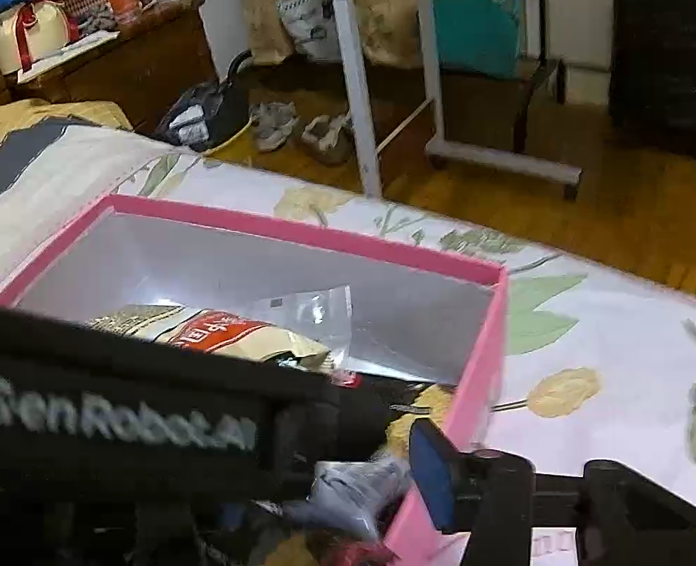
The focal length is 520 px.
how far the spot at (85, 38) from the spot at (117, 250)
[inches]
35.1in
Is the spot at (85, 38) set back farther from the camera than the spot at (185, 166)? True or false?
true
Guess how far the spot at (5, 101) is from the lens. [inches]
38.2in
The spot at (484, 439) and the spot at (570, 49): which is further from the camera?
the spot at (570, 49)
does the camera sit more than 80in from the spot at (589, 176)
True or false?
false
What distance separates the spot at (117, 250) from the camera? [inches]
15.0in
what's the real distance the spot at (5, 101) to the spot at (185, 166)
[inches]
28.4in
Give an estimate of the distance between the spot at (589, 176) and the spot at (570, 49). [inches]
17.9in
